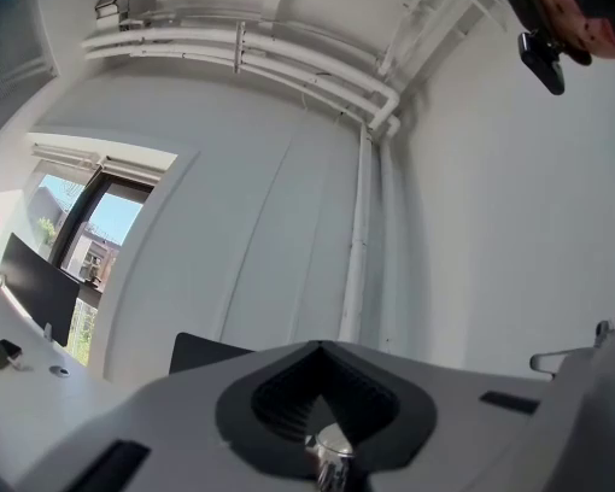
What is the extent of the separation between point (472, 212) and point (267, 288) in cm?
111.4

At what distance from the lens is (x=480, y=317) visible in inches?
22.34

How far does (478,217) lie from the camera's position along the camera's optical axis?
70.8 cm

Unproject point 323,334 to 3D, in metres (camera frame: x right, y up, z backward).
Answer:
(0.070, -0.403, -0.769)

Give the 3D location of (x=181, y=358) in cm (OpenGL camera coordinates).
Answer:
(-34.3, -29.8, -38.9)

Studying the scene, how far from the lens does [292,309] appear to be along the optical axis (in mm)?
772

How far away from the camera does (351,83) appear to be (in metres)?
1.259

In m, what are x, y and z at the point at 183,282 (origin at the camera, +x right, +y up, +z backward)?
(-0.511, -0.148, -0.671)

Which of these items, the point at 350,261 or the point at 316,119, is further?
the point at 316,119

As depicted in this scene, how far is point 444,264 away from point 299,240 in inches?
31.85

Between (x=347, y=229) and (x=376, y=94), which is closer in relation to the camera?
(x=347, y=229)

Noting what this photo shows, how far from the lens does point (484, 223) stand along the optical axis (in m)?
0.667

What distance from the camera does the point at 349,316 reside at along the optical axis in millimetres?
730

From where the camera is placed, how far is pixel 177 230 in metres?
0.731

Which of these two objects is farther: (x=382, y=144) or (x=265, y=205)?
(x=382, y=144)

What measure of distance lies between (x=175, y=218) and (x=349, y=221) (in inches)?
35.43

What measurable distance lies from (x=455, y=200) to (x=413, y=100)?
1.538 m

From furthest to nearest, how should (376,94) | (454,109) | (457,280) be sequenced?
(376,94) → (454,109) → (457,280)

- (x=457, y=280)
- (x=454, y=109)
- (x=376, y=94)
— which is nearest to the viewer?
(x=457, y=280)

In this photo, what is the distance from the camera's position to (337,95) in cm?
122.9

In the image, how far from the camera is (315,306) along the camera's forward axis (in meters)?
0.805

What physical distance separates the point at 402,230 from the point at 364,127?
0.946 metres

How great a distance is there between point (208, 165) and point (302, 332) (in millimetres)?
969
